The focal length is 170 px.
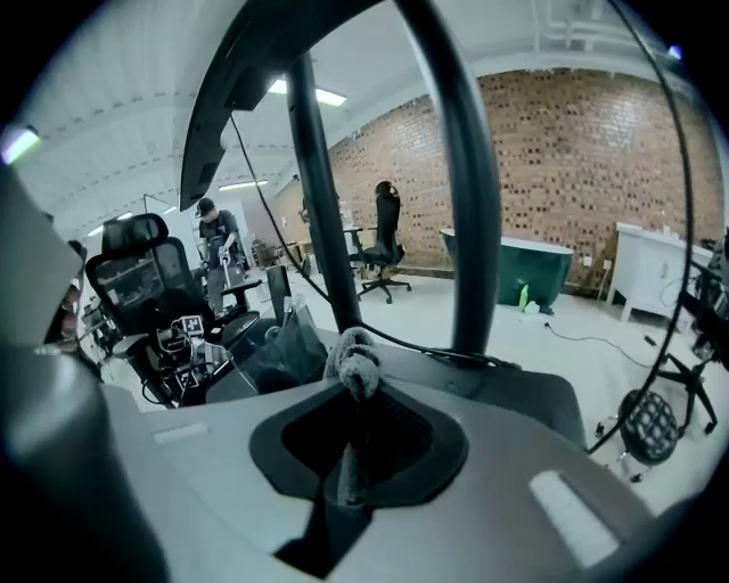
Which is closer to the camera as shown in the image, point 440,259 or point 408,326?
point 408,326

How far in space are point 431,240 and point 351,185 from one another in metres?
1.692

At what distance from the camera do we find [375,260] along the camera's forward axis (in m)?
1.766

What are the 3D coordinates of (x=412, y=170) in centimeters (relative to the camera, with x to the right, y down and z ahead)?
(62.7, -161.8, 195.0)

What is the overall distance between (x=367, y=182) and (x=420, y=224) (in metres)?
1.134

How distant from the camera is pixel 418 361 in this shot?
0.206 meters

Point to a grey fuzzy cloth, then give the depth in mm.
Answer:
(353,363), 89 mm

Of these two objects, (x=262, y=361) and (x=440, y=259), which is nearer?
(x=262, y=361)

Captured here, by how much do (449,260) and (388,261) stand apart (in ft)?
3.159

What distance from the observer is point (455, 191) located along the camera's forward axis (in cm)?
14.1

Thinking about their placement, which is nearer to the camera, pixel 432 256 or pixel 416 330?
pixel 416 330

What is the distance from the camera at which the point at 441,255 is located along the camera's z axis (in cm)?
217.4

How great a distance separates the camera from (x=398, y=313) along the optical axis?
5.356 feet

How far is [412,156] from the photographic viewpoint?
6.114 ft

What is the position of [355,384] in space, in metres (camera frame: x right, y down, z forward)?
(-0.005, 0.049, 0.086)

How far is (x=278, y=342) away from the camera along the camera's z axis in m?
0.161

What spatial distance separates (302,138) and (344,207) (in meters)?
3.022

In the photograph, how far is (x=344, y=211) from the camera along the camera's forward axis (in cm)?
289.3
